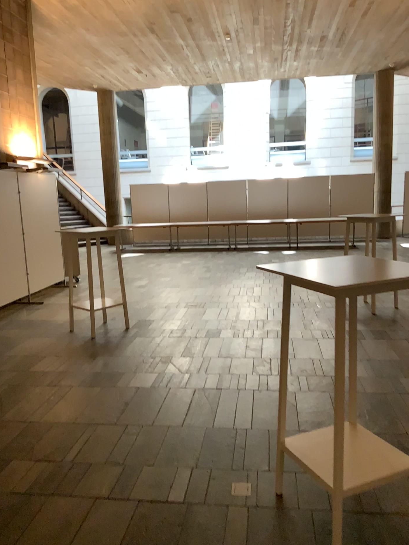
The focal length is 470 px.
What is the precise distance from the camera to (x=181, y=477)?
2566 millimetres

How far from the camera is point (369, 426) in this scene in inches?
119

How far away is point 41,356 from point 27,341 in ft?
1.84

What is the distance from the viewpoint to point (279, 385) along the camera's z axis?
2244mm

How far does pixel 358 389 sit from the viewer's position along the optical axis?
11.6 ft

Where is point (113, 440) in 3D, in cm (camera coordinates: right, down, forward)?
(-58, 106, 298)

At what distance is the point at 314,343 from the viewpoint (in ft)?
15.2

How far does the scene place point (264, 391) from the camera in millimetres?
3622

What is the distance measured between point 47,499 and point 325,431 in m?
1.48

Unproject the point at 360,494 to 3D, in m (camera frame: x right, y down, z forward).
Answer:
(0.75, 1.07, 2.27)

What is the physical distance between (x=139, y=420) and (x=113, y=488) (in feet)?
2.46

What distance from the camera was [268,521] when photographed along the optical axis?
221cm

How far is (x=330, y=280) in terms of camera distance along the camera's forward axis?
1979 mm

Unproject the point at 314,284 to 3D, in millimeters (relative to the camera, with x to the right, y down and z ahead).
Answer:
(472, 52, 2005)

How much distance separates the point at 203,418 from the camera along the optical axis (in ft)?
10.6

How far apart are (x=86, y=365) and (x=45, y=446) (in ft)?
4.58

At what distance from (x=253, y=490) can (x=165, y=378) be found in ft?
5.33

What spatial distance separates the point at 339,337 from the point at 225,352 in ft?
8.81
